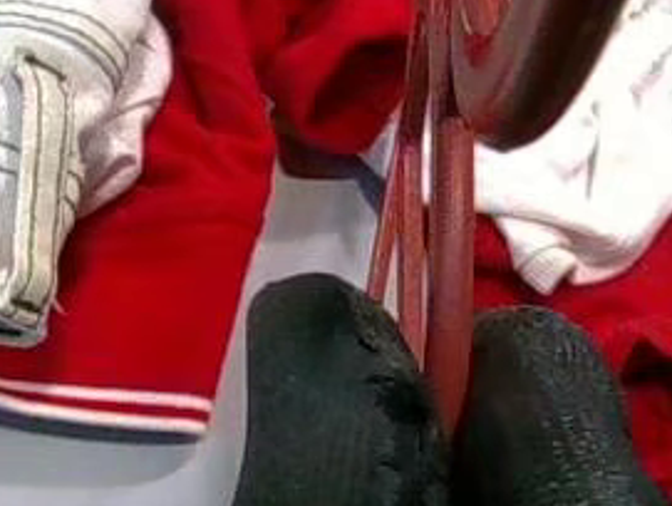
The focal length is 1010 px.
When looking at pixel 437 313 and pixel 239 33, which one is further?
pixel 239 33

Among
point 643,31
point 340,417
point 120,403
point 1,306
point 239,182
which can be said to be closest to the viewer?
point 340,417

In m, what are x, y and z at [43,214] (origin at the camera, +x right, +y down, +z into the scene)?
(-0.058, -0.007, 0.197)

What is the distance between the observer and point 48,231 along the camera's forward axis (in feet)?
0.643

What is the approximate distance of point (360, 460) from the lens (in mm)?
64

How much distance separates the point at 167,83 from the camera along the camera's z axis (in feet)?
0.893

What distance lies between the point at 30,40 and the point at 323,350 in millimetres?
165

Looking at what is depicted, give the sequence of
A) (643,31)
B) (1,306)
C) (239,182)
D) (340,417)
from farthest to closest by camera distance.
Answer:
1. (643,31)
2. (239,182)
3. (1,306)
4. (340,417)

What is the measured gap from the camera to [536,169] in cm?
28.3

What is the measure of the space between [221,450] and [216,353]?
0.084 ft

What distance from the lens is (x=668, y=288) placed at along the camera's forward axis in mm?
274

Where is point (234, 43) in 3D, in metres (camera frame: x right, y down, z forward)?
(-0.030, -0.062, 0.297)

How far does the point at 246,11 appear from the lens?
32.6cm

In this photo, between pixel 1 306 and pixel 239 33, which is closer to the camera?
pixel 1 306

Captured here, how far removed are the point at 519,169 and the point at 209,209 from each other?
0.088 meters

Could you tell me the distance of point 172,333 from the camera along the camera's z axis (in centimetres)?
23.6

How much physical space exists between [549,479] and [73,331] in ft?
0.594

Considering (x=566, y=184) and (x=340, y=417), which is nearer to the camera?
(x=340, y=417)

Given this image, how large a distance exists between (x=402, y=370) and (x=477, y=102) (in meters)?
0.023

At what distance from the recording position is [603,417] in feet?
0.235

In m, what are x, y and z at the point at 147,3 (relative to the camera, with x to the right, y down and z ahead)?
(-0.050, -0.065, 0.264)

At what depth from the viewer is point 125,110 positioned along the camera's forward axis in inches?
9.90

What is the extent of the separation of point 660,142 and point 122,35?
17.1 centimetres
